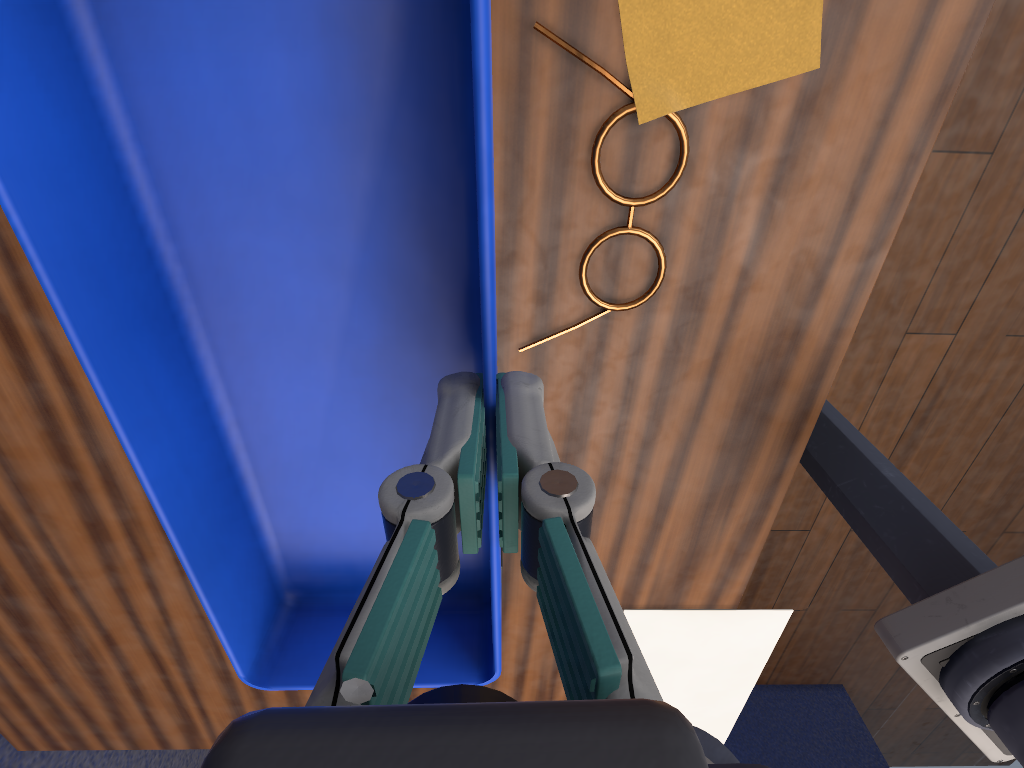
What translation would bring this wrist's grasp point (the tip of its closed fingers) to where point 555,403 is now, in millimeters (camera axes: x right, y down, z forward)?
(54, 8, 426)

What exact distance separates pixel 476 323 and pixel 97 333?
97mm

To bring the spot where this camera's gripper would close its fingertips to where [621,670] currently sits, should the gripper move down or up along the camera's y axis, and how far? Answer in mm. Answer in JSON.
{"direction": "down", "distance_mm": 26}

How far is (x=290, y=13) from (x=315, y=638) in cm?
21.7

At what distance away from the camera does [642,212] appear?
456 mm

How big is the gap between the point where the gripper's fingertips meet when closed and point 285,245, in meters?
0.081

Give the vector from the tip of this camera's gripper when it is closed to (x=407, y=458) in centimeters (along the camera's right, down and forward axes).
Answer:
(-3.3, 1.4, 5.1)

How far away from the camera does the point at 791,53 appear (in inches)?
15.53

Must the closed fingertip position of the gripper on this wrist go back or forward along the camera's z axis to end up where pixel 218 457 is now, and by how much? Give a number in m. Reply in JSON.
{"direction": "forward", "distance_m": 0.038}

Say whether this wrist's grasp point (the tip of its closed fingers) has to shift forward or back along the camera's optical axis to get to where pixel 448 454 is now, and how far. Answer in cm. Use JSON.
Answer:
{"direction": "back", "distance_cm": 2.6}

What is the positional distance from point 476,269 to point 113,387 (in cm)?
9.9

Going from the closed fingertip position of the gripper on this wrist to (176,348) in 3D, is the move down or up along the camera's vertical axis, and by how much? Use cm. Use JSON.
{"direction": "up", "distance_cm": 2.5}

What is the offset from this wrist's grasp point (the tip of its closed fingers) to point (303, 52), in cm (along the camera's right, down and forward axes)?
(-4.5, -9.4, -1.4)

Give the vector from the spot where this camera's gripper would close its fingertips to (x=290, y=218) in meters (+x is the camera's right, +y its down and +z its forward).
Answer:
(-0.057, -0.061, 0.006)

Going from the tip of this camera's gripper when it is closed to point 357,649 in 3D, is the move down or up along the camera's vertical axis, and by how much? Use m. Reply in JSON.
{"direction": "down", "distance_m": 0.024}

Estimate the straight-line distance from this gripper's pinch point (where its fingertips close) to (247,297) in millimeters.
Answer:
87

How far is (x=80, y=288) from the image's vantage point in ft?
0.387

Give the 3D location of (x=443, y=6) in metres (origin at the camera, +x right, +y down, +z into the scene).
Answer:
(-0.016, -0.088, 0.117)

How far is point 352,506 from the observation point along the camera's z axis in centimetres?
19.8

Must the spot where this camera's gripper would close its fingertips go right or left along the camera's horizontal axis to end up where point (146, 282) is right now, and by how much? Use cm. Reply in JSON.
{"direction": "left", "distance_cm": 9.6}
